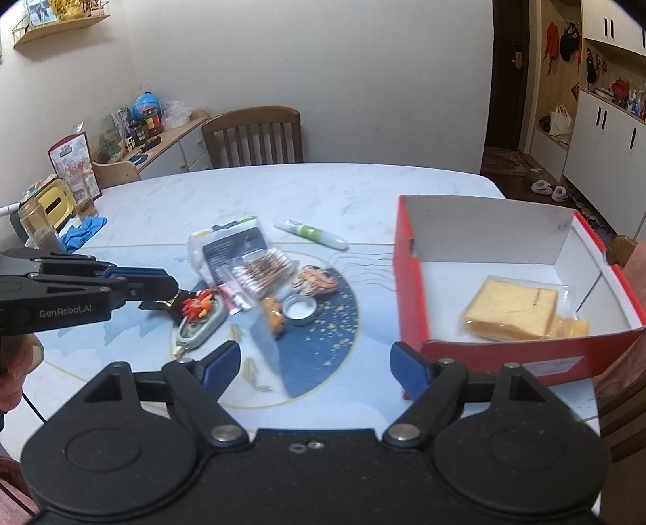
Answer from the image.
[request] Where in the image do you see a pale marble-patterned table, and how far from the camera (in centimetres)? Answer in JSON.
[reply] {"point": [307, 194], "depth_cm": 58.2}
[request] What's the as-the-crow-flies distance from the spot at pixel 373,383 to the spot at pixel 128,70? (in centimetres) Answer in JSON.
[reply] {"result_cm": 159.6}
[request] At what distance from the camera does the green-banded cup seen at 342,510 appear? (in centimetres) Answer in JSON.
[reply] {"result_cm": null}
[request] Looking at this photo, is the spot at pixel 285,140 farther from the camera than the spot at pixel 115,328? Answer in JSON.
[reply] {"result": true}
